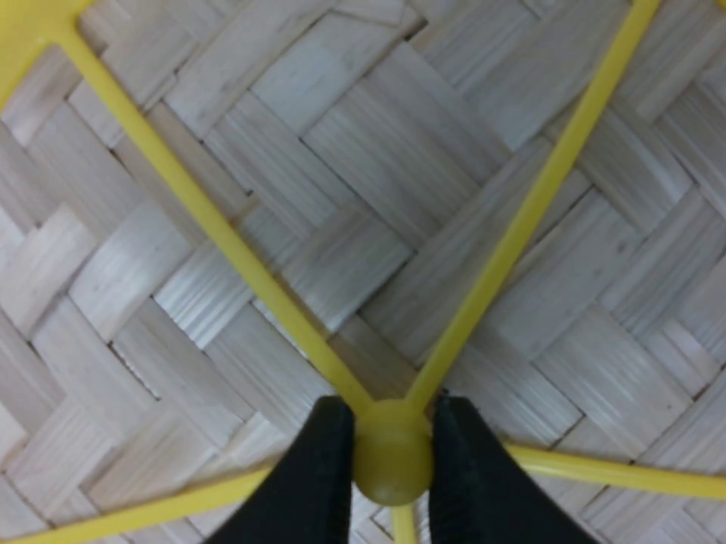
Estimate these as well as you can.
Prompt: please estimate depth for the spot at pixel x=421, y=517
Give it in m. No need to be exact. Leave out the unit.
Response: 0.13

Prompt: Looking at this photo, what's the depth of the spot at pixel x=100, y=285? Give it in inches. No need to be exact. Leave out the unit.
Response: 5

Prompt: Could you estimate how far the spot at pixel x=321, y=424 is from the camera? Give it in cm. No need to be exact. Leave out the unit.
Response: 10

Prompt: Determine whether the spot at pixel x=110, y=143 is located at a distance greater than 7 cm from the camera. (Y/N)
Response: Y.

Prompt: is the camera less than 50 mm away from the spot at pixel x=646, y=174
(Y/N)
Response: N.

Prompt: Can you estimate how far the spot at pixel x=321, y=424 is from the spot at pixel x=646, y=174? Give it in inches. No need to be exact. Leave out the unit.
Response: 3

